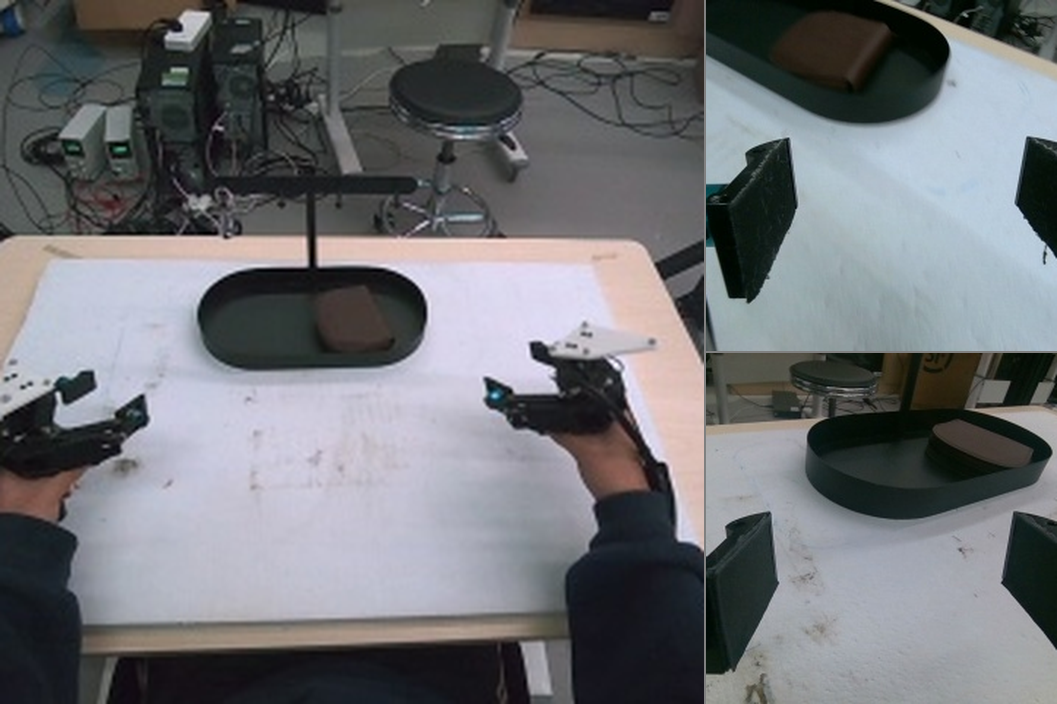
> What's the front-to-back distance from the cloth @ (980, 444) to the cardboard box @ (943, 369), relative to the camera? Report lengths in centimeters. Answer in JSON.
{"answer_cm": 196.9}
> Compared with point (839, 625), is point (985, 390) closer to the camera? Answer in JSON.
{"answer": false}
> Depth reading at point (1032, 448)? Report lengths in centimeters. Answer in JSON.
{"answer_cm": 40.3}
